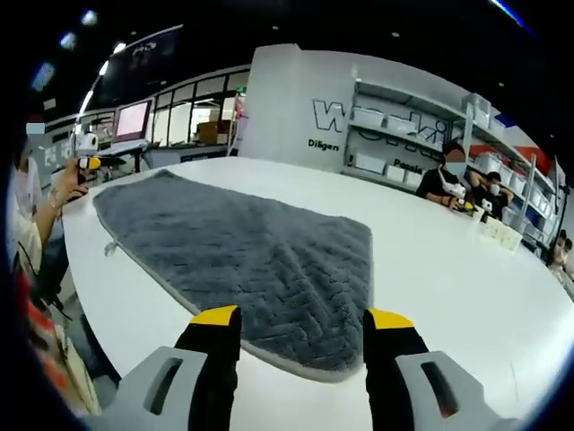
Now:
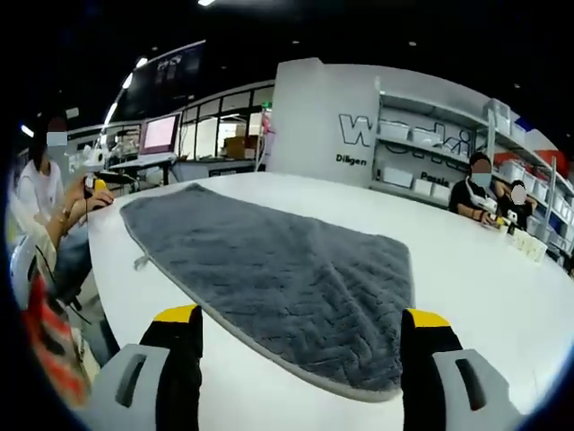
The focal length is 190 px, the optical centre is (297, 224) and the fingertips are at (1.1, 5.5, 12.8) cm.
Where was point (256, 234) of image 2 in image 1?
[217, 216]
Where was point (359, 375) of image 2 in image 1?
[309, 352]
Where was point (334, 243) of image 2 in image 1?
[293, 224]
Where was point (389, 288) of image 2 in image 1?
[346, 268]
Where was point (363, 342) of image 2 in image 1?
[313, 319]
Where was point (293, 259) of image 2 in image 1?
[248, 239]
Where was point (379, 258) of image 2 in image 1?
[339, 239]
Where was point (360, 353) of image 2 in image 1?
[310, 330]
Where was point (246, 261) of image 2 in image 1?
[204, 242]
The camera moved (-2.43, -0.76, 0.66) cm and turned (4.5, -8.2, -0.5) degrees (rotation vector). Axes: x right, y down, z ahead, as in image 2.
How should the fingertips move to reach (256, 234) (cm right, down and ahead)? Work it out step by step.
Match in image 1: (217, 216)
Lens distortion: small
Corrected for the turn = (217, 216) rotated by (-4.5, 8.2, 0.5) degrees = (247, 230)
Shift in x = 247 - 256 = -9 px, too small to triangulate
Estimated depth ≈ 34.4 cm
Right of the camera = (x - centre x) · depth / focal length = (256 - 297) · 34.4 / 190 = -7.4 cm
Down from the camera = (y - centre y) · depth / focal length = (234 - 224) · 34.4 / 190 = 1.8 cm
From the fingertips = (right, down, depth) - fingertips = (-7.4, 1.8, 34.4) - (1.1, 5.5, 12.8) = (-8.5, -3.7, 21.6) cm
Would the fingertips close on that exact spot? no
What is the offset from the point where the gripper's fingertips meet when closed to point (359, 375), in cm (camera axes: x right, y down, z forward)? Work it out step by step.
Match in image 1: (309, 352)
Lens distortion: too large to triangulate
Estimated depth ≈ 11.3 cm
Right of the camera ≈ 5.0 cm
Down from the camera ≈ 12.3 cm
From the fingertips = (right, down, depth) - fingertips = (5.0, 12.3, 11.3) - (1.1, 5.5, 12.8) = (3.9, 6.8, -1.5) cm
Would the fingertips close on that exact spot? no
